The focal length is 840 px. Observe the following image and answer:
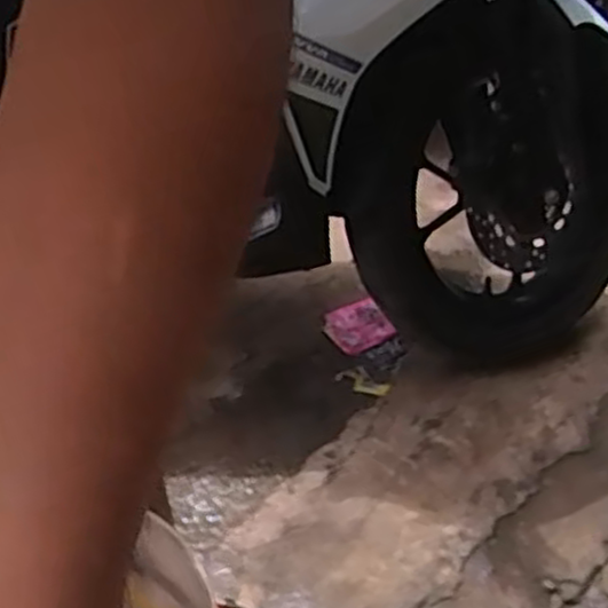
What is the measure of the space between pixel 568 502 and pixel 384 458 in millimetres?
273

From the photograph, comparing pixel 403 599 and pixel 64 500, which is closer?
pixel 64 500

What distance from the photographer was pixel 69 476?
0.204 m

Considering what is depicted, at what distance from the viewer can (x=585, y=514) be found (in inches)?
43.24

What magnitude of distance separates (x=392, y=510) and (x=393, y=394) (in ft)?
0.741

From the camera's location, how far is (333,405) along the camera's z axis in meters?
1.220

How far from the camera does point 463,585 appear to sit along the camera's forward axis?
99.4 centimetres

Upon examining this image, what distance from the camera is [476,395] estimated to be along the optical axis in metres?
1.233

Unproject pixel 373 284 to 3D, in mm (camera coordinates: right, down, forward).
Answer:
(100, -27, 1190)

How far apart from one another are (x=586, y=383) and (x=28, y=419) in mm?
1148

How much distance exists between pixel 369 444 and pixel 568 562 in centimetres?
30.3

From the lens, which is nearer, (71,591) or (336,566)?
(71,591)

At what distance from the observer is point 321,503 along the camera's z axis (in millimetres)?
1063

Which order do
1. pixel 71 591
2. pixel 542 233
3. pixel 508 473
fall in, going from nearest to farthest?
pixel 71 591
pixel 508 473
pixel 542 233

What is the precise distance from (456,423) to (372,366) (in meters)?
0.167

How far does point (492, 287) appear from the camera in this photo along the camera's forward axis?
1.281 m

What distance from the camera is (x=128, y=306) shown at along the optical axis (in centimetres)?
21.7

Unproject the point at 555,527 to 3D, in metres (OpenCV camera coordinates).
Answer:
(0.323, 0.287, 1.051)

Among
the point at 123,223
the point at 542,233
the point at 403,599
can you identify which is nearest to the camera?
the point at 123,223

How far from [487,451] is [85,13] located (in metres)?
1.008

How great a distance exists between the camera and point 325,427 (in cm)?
117.7

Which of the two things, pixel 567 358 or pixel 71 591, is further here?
pixel 567 358

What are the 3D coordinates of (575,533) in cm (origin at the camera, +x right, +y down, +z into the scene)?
(34.7, 29.3, 104.7)
